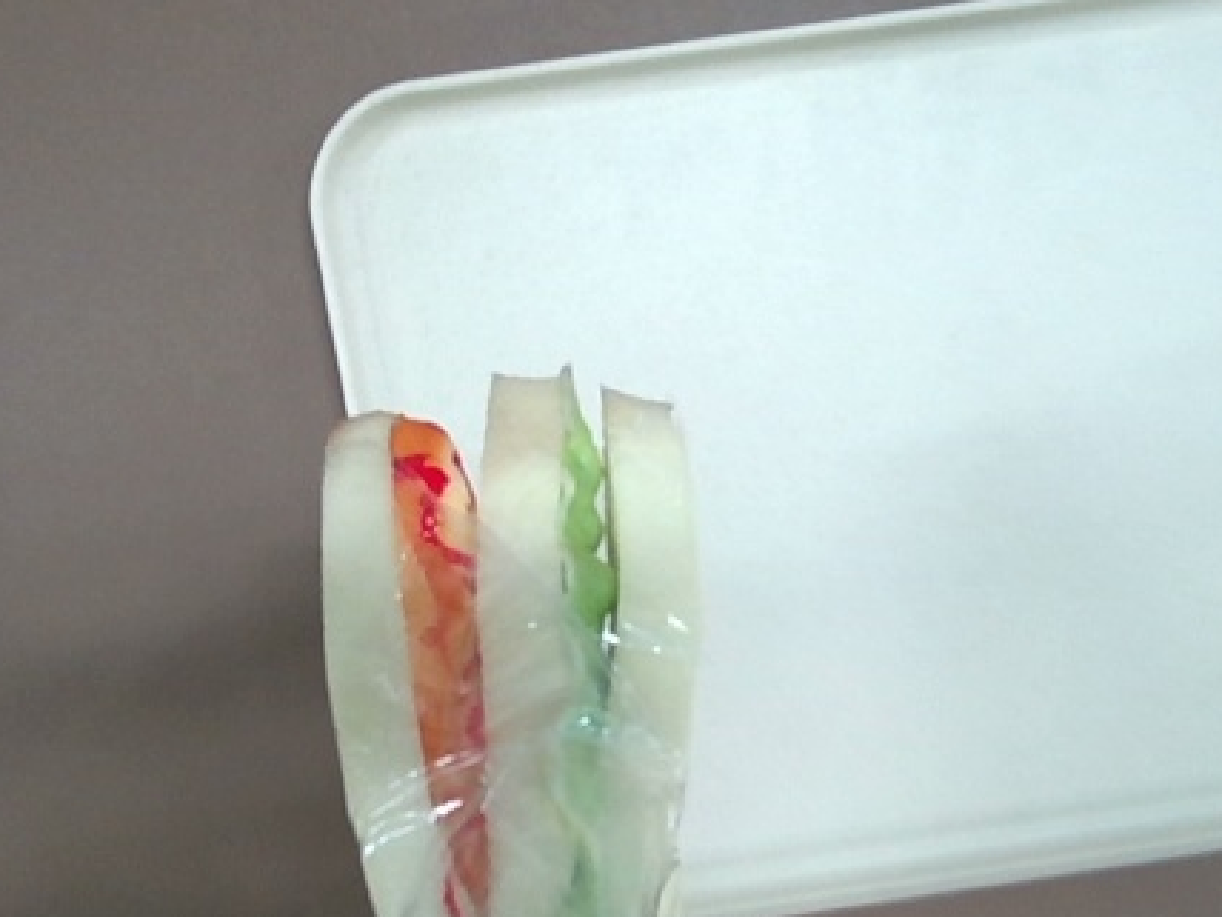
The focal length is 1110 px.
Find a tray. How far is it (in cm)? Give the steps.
Location: (1080, 327)
Endpoints: (913, 13), (1035, 876)
Span in pixels = √((1035 - 913)² + (876 - 13)²) = 872 px
Real span ≈ 27.2 cm
Distance from the camera = focal length · real span / span in pixels = 1110 · 27.2 / 872 = 34.6 cm
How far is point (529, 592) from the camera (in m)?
0.154
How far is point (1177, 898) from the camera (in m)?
0.375
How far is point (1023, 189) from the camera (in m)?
0.327
